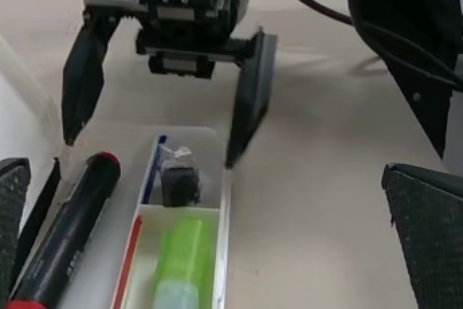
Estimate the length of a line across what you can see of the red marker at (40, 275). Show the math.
True size ≈ 1.7 cm
Edges: (27, 269), (66, 287)
Apparent size = √((66 - 27)² + (287 - 269)²) = 43 px
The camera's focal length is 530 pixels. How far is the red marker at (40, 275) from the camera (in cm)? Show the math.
Distance from the camera = focal length · true size / apparent size = 530 · 1.7 / 43 = 21.0 cm
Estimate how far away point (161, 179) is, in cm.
26.2
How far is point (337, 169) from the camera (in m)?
0.289
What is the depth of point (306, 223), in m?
0.258
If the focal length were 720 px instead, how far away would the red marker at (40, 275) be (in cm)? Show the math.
Distance from the camera = focal length · true size / apparent size = 720 · 1.7 / 43 = 28.5 cm
